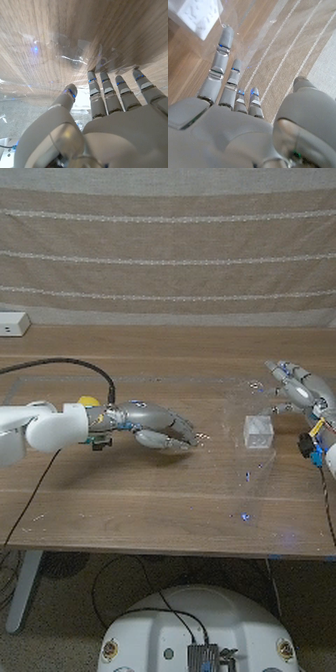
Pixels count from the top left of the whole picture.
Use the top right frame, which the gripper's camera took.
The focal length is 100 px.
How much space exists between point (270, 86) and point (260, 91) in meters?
0.06

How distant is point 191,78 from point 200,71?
0.105 feet

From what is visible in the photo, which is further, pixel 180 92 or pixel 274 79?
pixel 274 79

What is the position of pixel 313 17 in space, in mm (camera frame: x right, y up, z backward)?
(367, 363, -621)

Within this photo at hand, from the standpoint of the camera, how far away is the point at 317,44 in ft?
1.99

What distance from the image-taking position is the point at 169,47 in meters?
0.17

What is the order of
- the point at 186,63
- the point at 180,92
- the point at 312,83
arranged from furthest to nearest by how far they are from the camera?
the point at 312,83 → the point at 180,92 → the point at 186,63

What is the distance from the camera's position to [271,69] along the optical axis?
0.59 m

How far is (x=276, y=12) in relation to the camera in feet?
2.06

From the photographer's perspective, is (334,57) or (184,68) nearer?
(184,68)

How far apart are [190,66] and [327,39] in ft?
2.36

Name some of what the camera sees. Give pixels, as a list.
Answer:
- package (198,13)

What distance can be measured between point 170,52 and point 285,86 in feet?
1.73

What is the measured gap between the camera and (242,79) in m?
0.59

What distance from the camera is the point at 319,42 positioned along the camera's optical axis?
0.61 meters

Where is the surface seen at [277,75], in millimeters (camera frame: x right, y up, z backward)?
(146, 42, -591)

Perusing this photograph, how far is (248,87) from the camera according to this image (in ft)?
1.93

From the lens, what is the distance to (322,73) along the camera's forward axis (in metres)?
0.59
